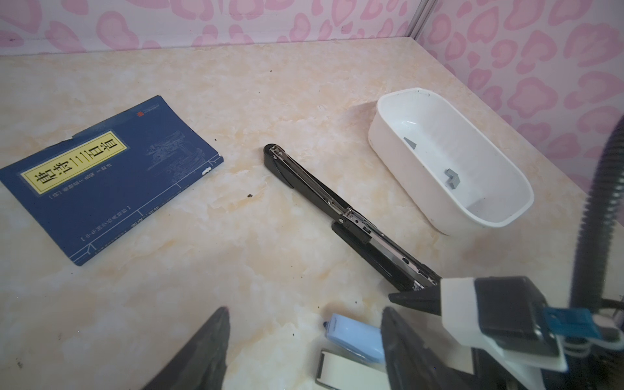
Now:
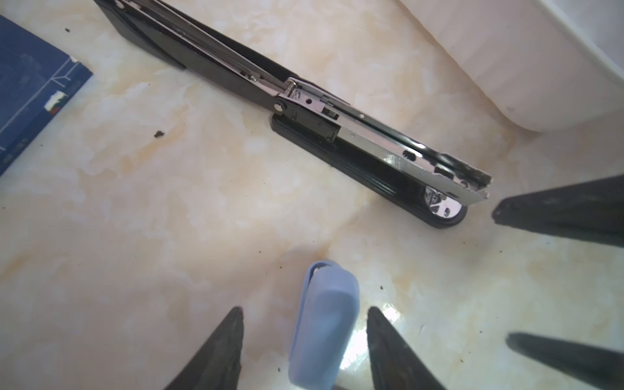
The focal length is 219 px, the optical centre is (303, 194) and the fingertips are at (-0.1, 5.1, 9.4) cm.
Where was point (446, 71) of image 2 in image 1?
[401, 194]
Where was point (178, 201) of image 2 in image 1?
[253, 230]
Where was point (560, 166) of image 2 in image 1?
[462, 256]
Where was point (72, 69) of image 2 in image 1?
[218, 158]
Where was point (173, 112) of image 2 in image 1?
[258, 187]
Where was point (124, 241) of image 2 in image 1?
[223, 244]
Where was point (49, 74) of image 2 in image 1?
[207, 158]
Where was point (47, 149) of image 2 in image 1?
[195, 191]
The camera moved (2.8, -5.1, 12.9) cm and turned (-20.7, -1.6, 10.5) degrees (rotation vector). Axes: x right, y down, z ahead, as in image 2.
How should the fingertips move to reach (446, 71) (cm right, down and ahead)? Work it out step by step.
Same point in image 1: (401, 194)
Lens distortion: small
Corrected for the turn = (401, 194) rotated by (20.7, 1.6, -10.5) degrees = (408, 90)
Shift in x = 408 - 446 = -38 px
Pixels from centre = 408 - 303 = 105 px
Depth = (focal length · move right - pixels from centre · move ahead) / shift = (219 · 2.8 - 105 · 12.9) / (-38) = (613.2 - 1354.5) / (-38) = -741.3 / (-38) = 19.5 cm
Right of the camera ≈ 12.8 cm
Down from the camera ≈ -10.3 cm
From the fingertips = (right, down, depth) - fingertips = (12.8, -10.3, 19.5) - (-0.1, 5.1, 9.4) = (12.9, -15.4, 10.1) cm
Would the fingertips close on that exact spot? no
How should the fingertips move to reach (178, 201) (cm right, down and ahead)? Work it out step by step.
Same point in image 1: (253, 230)
Lens distortion: small
Corrected for the turn = (253, 230) rotated by (20.7, 1.6, -10.5) degrees = (260, 158)
Shift in x = 260 - 178 = 82 px
Pixels from centre = 260 - 303 = -43 px
Depth = (focal length · move right - pixels from centre · move ahead) / shift = (219 · 2.8 - (-43) · 12.9) / 82 = (613.2 - (-554.7)) / 82 = 1167.9 / 82 = 14.2 cm
Right of the camera = (x - centre x) · depth / focal length = (178 - 303) · 14.2 / 219 = -8.1 cm
Down from the camera = (y - centre y) · depth / focal length = (201 - 194) · 14.2 / 219 = 0.5 cm
From the fingertips = (right, down, depth) - fingertips = (-8.1, 0.5, 14.2) - (-0.1, 5.1, 9.4) = (-8.0, -4.6, 4.8) cm
Would the fingertips close on that exact spot? no
